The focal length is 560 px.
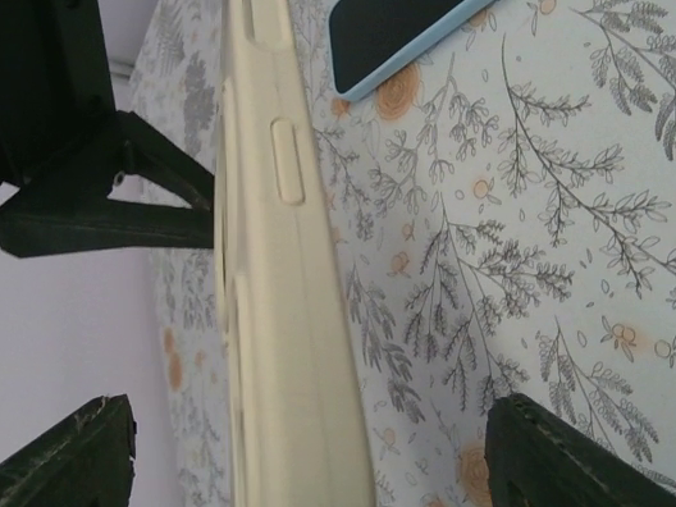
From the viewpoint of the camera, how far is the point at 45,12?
16.1 cm

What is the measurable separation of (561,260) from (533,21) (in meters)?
0.114

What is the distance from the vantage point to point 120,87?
87.2 cm

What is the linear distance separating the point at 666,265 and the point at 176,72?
602 mm

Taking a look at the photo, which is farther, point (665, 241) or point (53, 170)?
point (665, 241)

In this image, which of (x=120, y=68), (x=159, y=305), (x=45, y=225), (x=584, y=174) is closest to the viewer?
(x=45, y=225)

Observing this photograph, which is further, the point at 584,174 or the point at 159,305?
the point at 159,305

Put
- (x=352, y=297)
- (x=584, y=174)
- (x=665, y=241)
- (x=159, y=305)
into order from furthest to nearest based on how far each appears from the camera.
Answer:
(x=159, y=305)
(x=352, y=297)
(x=584, y=174)
(x=665, y=241)

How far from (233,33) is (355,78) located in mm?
261

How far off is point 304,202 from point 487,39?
0.799 ft

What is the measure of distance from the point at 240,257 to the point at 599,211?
0.652 feet

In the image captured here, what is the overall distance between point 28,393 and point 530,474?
1.903 ft

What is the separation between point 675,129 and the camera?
0.694 ft

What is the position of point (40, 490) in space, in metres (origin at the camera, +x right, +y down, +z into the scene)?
(-0.036, 0.029, 0.065)

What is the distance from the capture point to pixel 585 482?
0.068 m

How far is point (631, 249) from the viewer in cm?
22.2

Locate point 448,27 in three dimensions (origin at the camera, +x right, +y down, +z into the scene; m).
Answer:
(0.059, -0.121, 0.297)

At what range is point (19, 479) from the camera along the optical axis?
6.4 cm

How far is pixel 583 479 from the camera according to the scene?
0.069 m

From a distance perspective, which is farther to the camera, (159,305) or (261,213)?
(159,305)

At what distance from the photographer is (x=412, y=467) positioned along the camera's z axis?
306 mm

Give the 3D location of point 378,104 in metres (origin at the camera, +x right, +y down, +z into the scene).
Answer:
(0.025, -0.095, 0.350)

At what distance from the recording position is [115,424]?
0.090 meters
